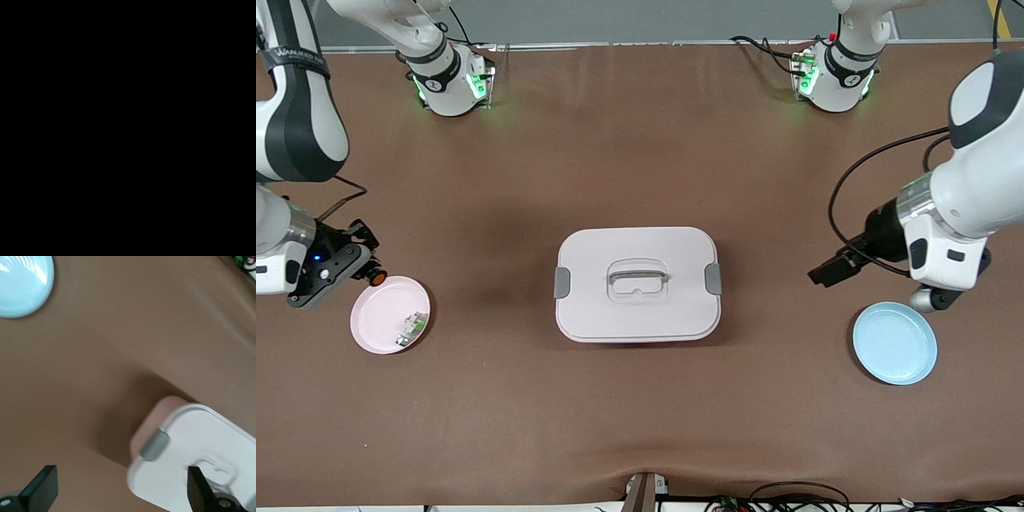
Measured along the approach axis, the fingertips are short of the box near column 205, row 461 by 28.8 centimetres.
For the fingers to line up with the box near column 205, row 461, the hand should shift 15.5 centimetres right.
